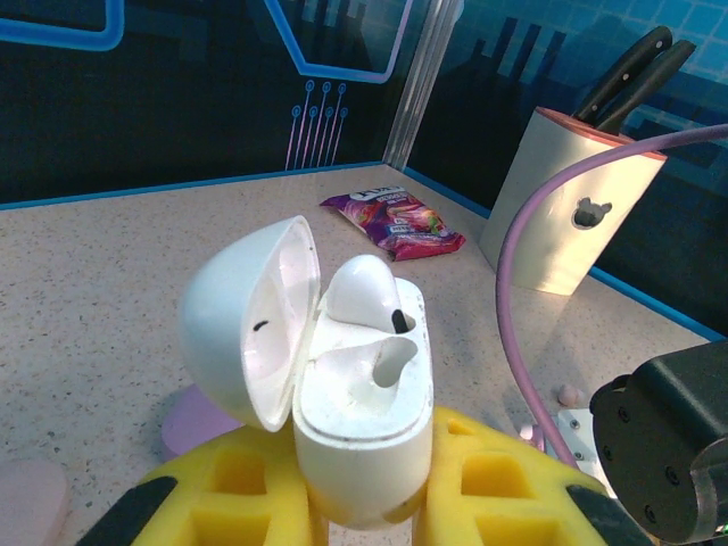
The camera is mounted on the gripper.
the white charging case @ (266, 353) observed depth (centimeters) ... 7
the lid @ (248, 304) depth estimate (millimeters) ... 61
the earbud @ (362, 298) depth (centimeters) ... 8
